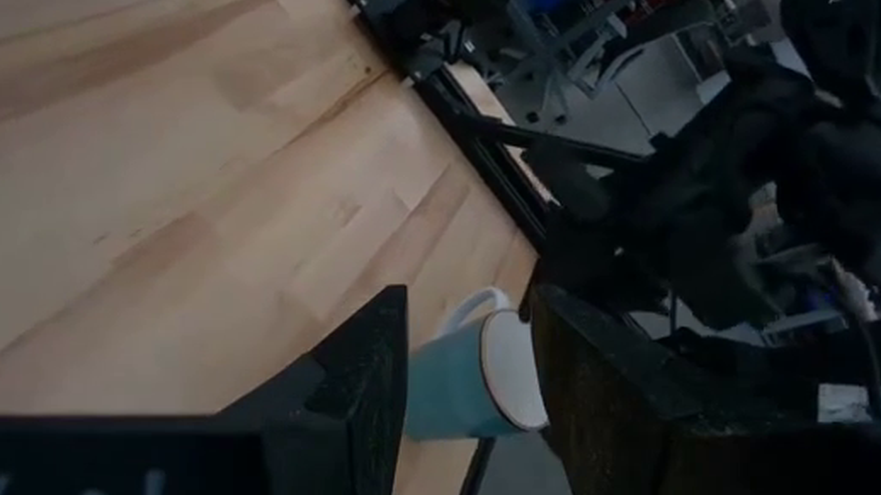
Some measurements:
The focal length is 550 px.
Find: distance between gripper tips and the teal mug seen at (465,376). Use a full sentence.
The distance separating the teal mug seen at (465,376) from the fingertips is 316mm.
